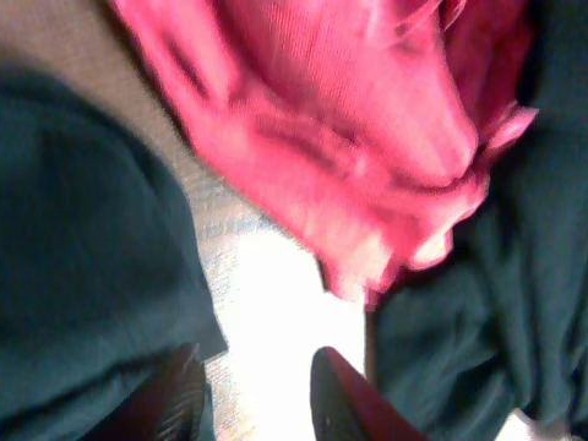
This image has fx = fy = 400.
Looking down the gripper's axis, the fingertips are behind the dark fabric seen at (37, 288) by 1.5 inches.
The TCP must translate sideways to align with the dark fabric seen at (37, 288), by 2.9 inches to the left.
